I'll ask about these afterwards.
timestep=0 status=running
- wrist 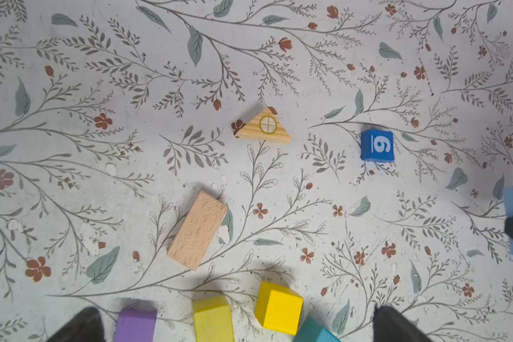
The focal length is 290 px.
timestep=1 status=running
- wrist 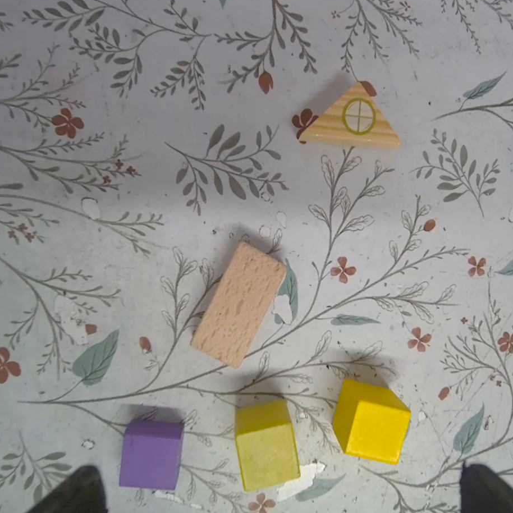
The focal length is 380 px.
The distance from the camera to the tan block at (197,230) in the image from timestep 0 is 255 millimeters.
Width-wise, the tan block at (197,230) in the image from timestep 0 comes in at 31 millimeters.
